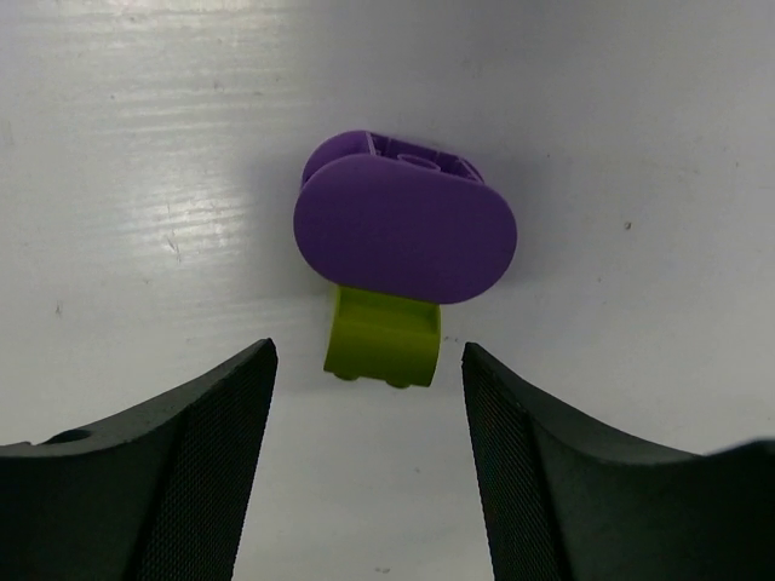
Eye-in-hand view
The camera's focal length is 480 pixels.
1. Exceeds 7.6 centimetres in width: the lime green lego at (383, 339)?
No
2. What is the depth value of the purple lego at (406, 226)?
12.7 centimetres
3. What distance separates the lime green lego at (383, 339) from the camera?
13.4 centimetres
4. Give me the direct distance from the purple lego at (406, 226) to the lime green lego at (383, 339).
3.2 centimetres
